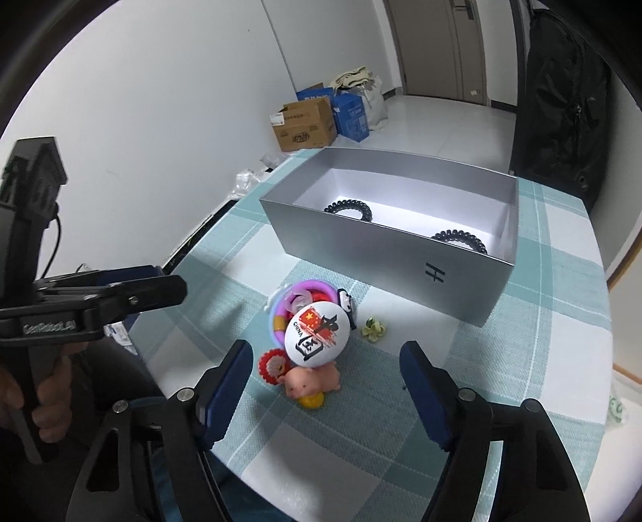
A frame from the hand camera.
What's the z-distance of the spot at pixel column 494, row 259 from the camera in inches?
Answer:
3.9 inches.
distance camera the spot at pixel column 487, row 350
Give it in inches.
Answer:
5.1 inches.
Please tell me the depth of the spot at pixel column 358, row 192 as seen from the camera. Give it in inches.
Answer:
9.6 inches.
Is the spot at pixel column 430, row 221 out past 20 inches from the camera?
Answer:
No.
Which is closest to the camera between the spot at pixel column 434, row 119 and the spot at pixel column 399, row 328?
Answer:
The spot at pixel column 399, row 328.
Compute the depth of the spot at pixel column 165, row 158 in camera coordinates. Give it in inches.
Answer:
29.4 inches.
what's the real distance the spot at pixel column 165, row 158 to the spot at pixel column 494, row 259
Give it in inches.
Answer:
42.6 inches.
